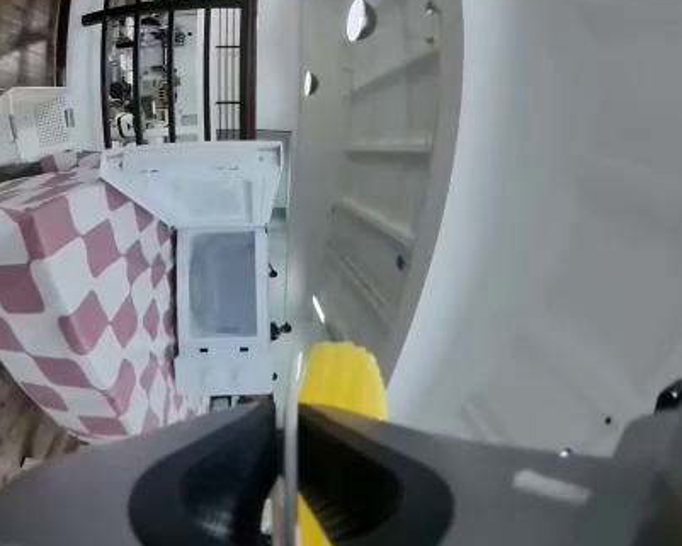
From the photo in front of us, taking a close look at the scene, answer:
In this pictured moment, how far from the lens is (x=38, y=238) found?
137mm

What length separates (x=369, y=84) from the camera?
168.95 inches

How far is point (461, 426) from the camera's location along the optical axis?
3.019 m

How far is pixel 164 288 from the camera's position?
0.499 meters

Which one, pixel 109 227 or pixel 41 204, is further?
pixel 109 227

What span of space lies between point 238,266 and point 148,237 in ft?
0.809

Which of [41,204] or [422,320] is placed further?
[422,320]

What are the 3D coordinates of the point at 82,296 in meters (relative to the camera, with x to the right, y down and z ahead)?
(-0.301, 0.028, 0.205)

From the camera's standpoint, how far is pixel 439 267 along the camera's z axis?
1.829 metres

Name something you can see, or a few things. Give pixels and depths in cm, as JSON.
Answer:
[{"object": "corn", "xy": [337, 383], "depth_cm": 13.2}]

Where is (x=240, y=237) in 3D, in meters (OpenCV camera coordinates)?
(-0.259, -0.096, 0.629)

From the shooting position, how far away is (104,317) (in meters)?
0.252

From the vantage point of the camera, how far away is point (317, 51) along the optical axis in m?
4.273

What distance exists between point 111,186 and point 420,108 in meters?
4.171

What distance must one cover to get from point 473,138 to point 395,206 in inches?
113.44

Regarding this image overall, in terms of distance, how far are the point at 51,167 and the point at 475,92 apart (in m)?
2.048

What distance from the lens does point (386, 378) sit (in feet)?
7.513
